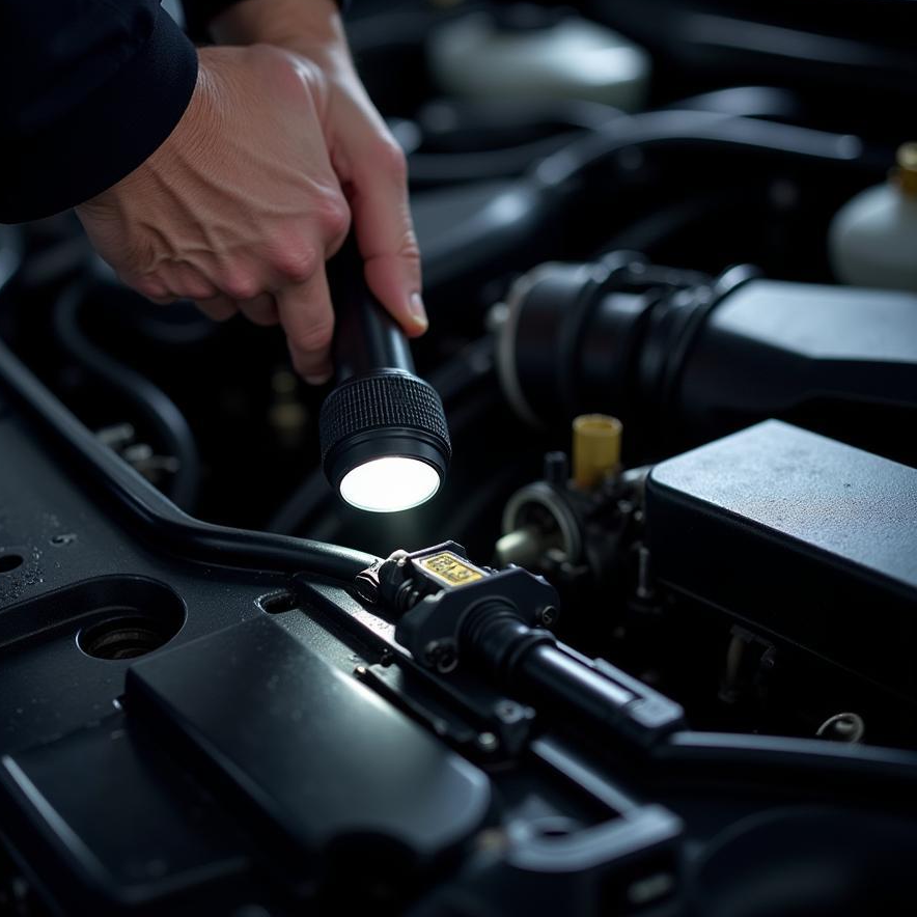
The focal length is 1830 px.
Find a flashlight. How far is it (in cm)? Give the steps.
Pixel: (378, 404)
Edges: (345, 243), (398, 510)
Span in the image = sqrt((398 - 345)^2 + (510 - 243)^2) = 272 px
Physical span ≈ 9.4 cm
Depth = focal length * physical span / span in the image = 1830 * 9.4 / 272 = 63.2 cm
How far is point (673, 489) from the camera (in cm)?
60.4
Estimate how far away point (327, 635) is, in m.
0.581
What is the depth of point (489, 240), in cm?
87.1
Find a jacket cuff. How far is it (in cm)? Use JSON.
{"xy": [90, 134], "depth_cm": 60.7}
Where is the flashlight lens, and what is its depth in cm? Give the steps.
Pixel: (389, 483)
Edges: (338, 490), (440, 478)
Span in the image = sqrt((440 - 338)^2 + (490 - 478)^2) = 103 px
Physical span ≈ 3.5 cm
Depth = focal length * physical span / span in the image = 1830 * 3.5 / 103 = 62.2 cm
